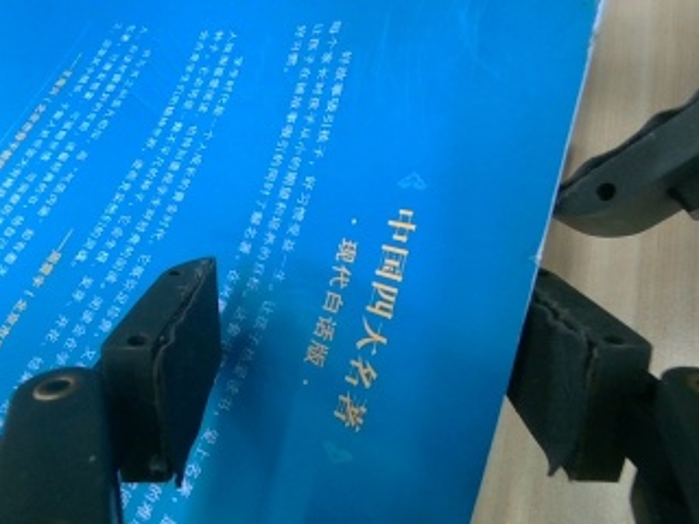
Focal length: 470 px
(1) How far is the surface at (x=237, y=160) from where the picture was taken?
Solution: 115 mm
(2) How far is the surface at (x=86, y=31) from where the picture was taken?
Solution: 149 mm
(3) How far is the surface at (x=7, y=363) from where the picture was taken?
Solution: 105 mm
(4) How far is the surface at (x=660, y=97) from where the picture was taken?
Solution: 165 mm
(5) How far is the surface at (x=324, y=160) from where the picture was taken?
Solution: 98 mm
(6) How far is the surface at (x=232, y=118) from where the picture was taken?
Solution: 114 mm
